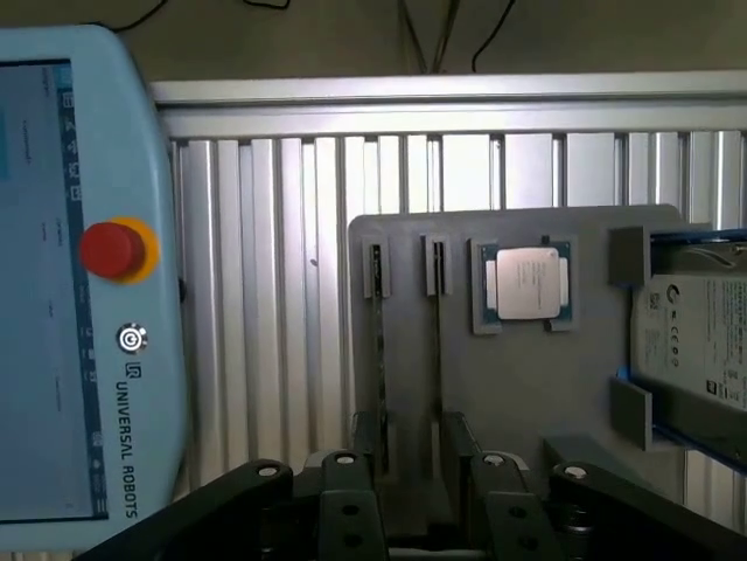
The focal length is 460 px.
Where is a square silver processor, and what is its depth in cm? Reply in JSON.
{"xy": [528, 277], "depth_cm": 27.4}
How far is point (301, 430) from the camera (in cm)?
30.3
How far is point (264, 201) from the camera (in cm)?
29.8
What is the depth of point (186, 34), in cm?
112.6
